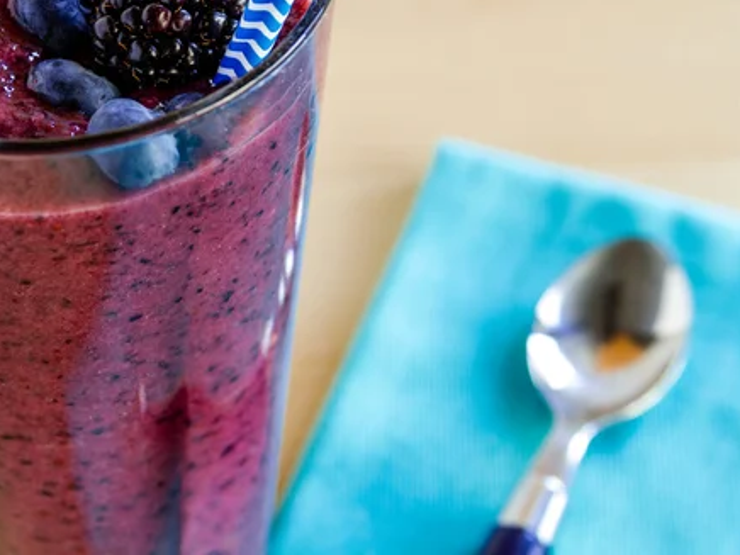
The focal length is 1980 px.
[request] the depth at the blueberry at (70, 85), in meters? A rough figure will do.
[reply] Roughly 0.29 meters.
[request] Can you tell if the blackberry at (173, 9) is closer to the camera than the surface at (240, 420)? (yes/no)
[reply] Yes.
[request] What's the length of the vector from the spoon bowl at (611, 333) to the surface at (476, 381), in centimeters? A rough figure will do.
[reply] Roughly 3 centimeters.
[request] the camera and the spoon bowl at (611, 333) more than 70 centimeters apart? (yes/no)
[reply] No.
